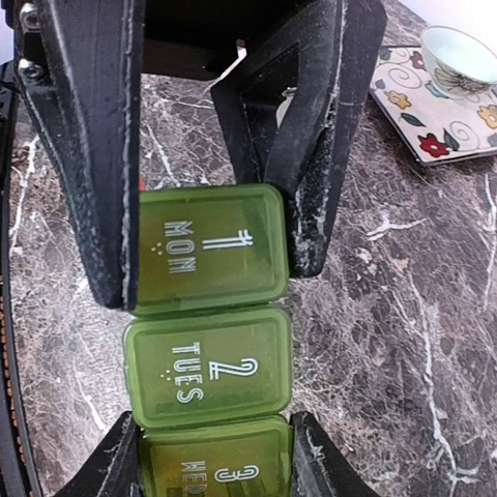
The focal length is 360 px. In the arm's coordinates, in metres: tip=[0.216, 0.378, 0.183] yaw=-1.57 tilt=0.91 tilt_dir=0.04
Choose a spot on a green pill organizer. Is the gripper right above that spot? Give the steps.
Green pill organizer: at (241, 458)
Where the gripper would land: (216, 429)
Error right in the image ~ 0.007 m
Error up in the image ~ -0.007 m
Image right, in the arm's axes = (cos(yaw), sin(yaw)) = (cos(-1.57), sin(-1.57)) = (0.001, -1.000)
Image up, in the arm's axes = (-sin(yaw), cos(yaw)) = (1.000, 0.001)
Move = error right * image right + error up * image up = 0.007 * (0.001, -1.000) + (-0.007) * (1.000, 0.001) = (-0.007, -0.007) m
Goal = tip + move = (0.216, 0.378) + (-0.007, -0.007) = (0.209, 0.371) m
Distance to move = sqrt((-0.007)**2 + (-0.007)**2) = 0.010 m
Lined up (within 0.02 m)? 0.010 < 0.02, so yes
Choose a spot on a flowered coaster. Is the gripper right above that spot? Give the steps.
Flowered coaster: at (444, 129)
Where the gripper would land: (216, 429)
Error right in the image ~ 0.261 m
Error up in the image ~ 0.281 m
Image right, in the arm's axes = (cos(yaw), sin(yaw)) = (cos(-1.57), sin(-1.57)) = (0.001, -1.000)
Image up, in the arm's axes = (-sin(yaw), cos(yaw)) = (1.000, 0.001)
Move = error right * image right + error up * image up = 0.261 * (0.001, -1.000) + 0.281 * (1.000, 0.001) = (0.281, -0.261) m
Goal = tip + move = (0.216, 0.378) + (0.281, -0.261) = (0.497, 0.117) m
Distance to move = sqrt(0.281**2 + (-0.261)**2) = 0.384 m
Lined up (within 0.02 m)? 0.384 >= 0.02, so no
